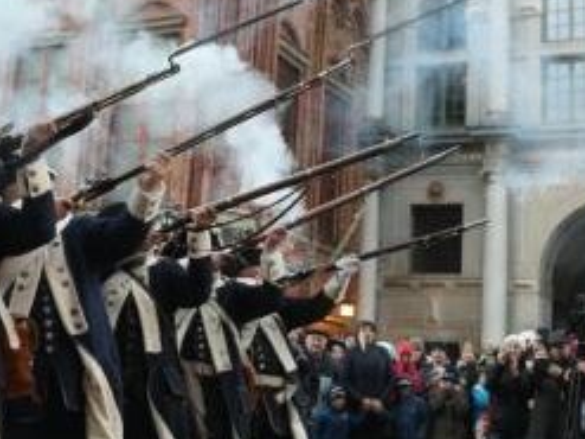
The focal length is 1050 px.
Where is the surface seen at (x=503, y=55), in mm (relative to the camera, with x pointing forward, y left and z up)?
(25777, -5155, 4029)

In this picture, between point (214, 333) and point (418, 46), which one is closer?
point (214, 333)

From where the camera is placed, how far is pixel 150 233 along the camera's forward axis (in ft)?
19.8

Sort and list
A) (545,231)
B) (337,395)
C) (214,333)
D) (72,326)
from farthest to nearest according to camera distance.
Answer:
(545,231) > (337,395) > (214,333) > (72,326)

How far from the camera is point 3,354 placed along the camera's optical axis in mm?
4532

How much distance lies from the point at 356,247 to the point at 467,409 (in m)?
11.6

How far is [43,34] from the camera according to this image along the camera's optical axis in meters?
23.9

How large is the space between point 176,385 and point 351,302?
1953 centimetres

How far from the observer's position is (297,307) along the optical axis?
777 cm

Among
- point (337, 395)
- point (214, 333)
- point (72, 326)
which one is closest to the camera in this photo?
point (72, 326)

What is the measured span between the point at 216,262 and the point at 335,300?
146 centimetres

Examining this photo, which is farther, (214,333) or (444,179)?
(444,179)

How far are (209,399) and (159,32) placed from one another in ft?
58.9

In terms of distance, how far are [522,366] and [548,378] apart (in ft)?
2.41

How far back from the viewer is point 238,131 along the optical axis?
19981 mm

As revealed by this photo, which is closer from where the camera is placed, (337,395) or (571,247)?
(337,395)

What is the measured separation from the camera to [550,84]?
25.8m

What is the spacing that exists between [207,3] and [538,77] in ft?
28.2

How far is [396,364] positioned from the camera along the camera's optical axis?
1581cm

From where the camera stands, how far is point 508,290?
24.8 metres

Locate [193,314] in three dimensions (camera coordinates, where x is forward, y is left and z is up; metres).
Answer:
(6.64, 0.63, -0.59)

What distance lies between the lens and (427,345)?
25.3 metres

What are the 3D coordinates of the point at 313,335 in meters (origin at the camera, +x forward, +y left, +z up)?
(17.55, -0.34, -1.90)
